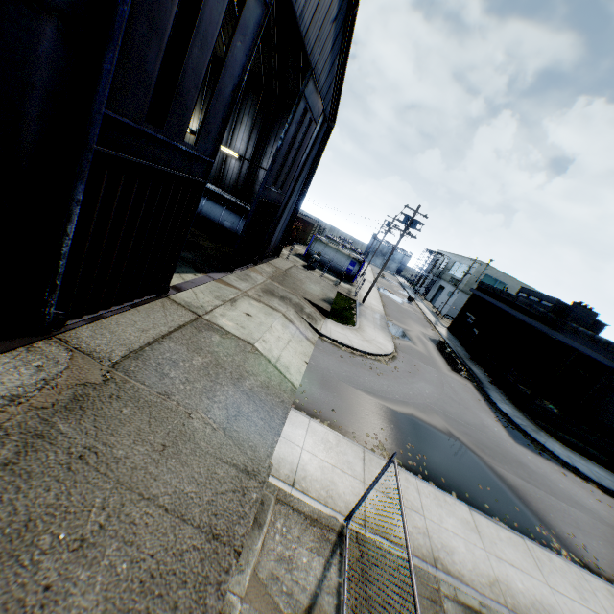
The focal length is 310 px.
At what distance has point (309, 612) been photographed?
17.0 ft

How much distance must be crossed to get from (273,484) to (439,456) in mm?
7818

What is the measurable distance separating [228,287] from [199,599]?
40.4ft

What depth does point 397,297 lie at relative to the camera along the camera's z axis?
45.4 m

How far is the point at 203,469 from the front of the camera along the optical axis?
6004mm

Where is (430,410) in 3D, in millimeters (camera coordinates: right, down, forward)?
(6143, 5139, 15297)

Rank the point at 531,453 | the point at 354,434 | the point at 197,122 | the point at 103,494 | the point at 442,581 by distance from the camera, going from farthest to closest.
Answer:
the point at 197,122 > the point at 531,453 > the point at 354,434 > the point at 442,581 > the point at 103,494

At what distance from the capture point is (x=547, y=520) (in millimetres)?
11430

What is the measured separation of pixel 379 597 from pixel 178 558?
13.2 ft

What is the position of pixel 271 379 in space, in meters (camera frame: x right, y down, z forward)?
(-1.23, 2.48, 10.53)

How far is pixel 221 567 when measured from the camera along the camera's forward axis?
4.71 meters

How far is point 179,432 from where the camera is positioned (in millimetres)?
6504

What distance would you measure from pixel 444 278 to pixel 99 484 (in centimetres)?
6003

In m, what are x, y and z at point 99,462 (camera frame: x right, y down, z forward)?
(-3.53, 2.65, 5.22)

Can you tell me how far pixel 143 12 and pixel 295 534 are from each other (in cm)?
1037

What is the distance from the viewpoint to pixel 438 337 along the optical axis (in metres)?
33.3

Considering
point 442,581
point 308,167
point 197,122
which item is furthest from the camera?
point 197,122

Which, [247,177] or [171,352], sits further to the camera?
[247,177]

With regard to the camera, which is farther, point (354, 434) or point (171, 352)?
point (354, 434)

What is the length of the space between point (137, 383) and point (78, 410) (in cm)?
135

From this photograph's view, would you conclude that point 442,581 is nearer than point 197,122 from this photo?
Yes

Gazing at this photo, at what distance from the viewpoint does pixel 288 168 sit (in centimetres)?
1825

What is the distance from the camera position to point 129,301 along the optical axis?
32.1 ft
